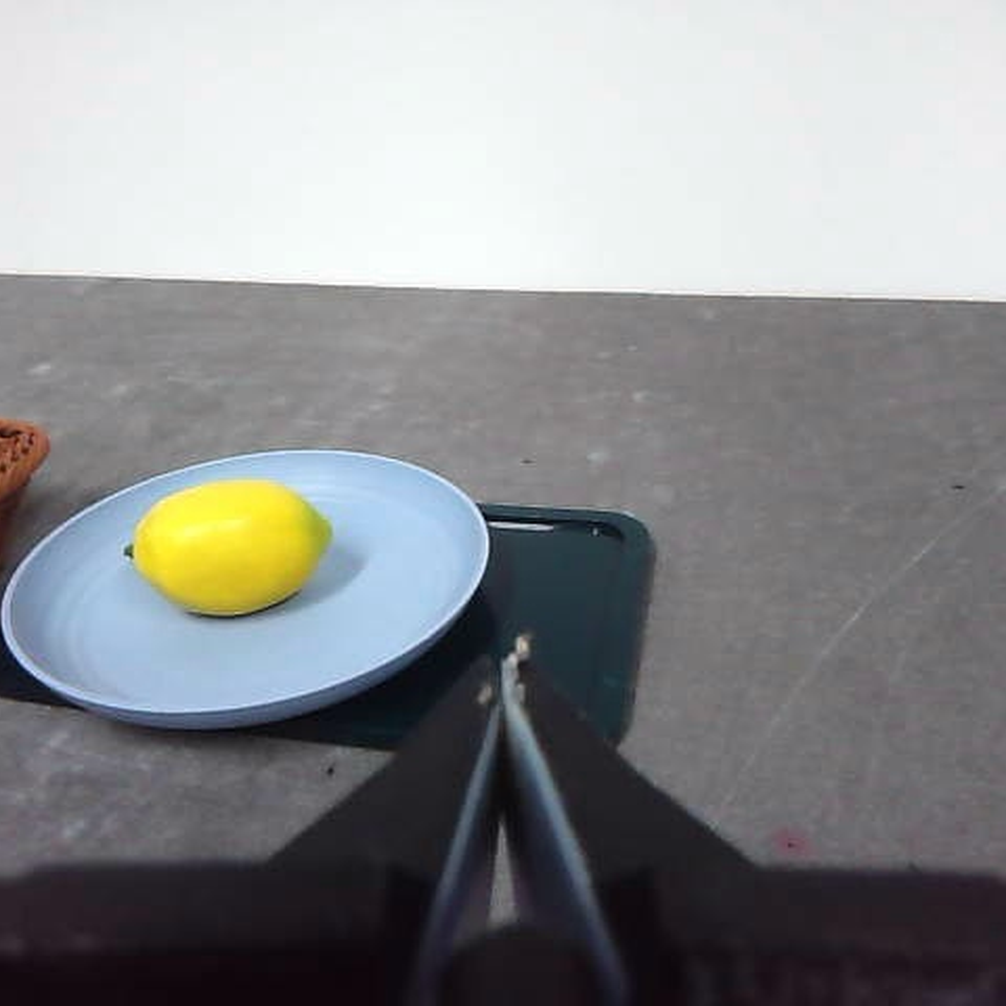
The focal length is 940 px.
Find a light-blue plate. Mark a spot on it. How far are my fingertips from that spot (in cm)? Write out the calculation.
Where the fingertips would meet: at (510, 727), depth ≈ 12.3 cm
Light-blue plate: at (89, 627), depth ≈ 39.8 cm
Forward = object depth - fingertip depth = 39.8 - 12.3 = 27.5 cm
Right of the fingertips ≈ -17.4 cm
Down from the fingertips ≈ 2.4 cm
Total distance = √(forward² + right² + down²) = √(27.5² + (-17.4)² + 2.4²) = 32.6 cm
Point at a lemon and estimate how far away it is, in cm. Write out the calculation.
Location: (231, 545)
Opposite edges: (133, 548), (325, 548)
Apparent span = 325 - 133 = 192 px
True span ≈ 7.6 cm
Distance from the camera = focal length · true span / apparent span = 940 · 7.6 / 192 = 37.2 cm
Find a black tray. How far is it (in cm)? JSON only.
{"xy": [566, 571], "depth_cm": 43.2}
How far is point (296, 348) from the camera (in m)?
0.70
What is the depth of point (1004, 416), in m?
0.56
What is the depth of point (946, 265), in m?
0.72
